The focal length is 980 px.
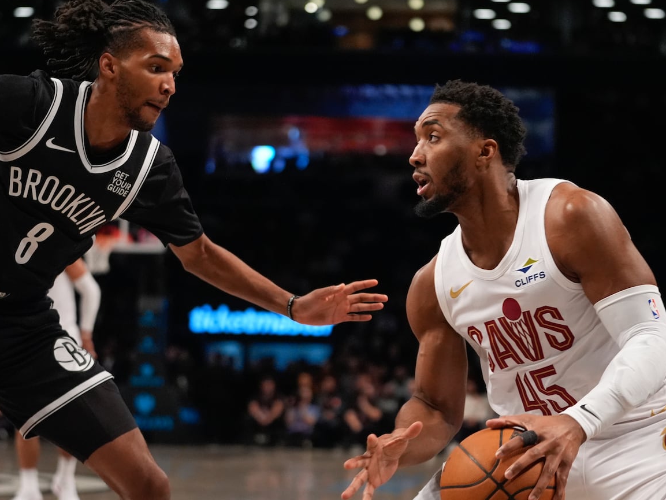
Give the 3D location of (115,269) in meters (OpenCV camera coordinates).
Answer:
(-4.59, 0.40, 20.52)

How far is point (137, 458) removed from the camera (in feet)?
10.9

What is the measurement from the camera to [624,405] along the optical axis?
8.94 ft

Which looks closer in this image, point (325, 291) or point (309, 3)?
point (325, 291)

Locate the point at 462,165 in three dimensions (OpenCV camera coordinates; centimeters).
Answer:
(43, -28, 323)

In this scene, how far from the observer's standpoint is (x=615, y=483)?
3008 millimetres

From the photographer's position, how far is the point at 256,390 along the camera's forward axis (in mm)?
15055

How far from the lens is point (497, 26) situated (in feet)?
65.4

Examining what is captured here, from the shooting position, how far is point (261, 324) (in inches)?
769

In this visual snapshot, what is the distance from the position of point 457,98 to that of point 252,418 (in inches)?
453

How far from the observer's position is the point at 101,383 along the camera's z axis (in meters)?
3.47

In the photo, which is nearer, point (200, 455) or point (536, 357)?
point (536, 357)

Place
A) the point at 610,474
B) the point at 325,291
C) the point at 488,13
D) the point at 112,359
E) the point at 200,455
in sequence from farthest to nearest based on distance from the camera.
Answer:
the point at 488,13 → the point at 112,359 → the point at 200,455 → the point at 325,291 → the point at 610,474

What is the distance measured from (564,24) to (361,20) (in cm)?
410

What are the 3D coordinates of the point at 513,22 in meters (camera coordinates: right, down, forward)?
(3.62, -4.56, 19.82)

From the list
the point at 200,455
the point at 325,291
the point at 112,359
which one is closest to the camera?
the point at 325,291

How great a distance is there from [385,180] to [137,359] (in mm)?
9697

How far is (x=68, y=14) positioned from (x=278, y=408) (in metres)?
11.0

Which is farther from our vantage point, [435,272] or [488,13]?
[488,13]

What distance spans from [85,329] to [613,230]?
4.87 m

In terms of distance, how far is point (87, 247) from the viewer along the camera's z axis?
11.8 ft

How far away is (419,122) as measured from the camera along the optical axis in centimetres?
326

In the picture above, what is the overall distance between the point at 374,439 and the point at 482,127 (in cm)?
113
